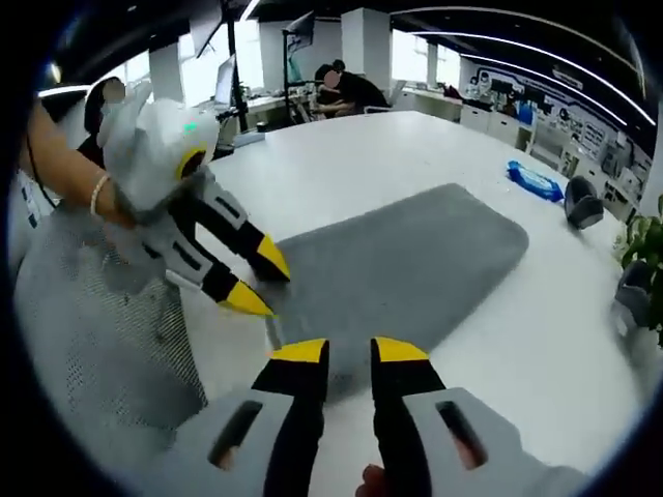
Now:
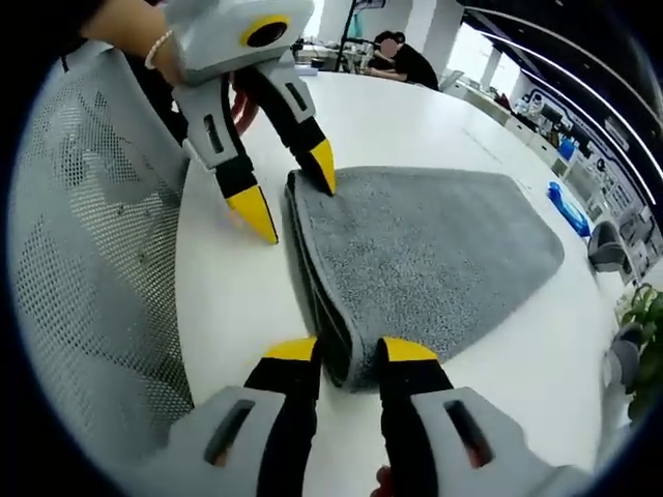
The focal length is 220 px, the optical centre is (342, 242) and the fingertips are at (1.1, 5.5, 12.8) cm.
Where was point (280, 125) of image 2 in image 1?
[223, 236]
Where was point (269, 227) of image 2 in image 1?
[263, 306]
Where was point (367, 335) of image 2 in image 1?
[339, 367]
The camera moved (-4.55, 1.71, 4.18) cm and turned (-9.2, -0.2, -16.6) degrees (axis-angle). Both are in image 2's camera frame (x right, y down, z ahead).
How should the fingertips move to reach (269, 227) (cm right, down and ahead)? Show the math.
Match in image 1: (263, 306)
Lens distortion: too large to triangulate
Depth ≈ 15.1 cm
Right of the camera ≈ -5.2 cm
Down from the camera ≈ -1.1 cm
Offset = (right, down, depth) − fingertips = (-5.2, -1.1, 15.1) − (1.1, 5.5, 12.8) = (-6.3, -6.6, 2.3) cm
Would closing now pinch that exact spot? no
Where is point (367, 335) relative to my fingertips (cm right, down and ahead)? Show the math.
Match in image 1: (339, 367)
Lens distortion: too large to triangulate
Depth ≈ 11.6 cm
Right of the camera ≈ 1.4 cm
Down from the camera ≈ 5.3 cm
Offset = (right, down, depth) − fingertips = (1.4, 5.3, 11.6) − (1.1, 5.5, 12.8) = (0.3, -0.2, -1.2) cm
Would closing now pinch that exact spot? yes
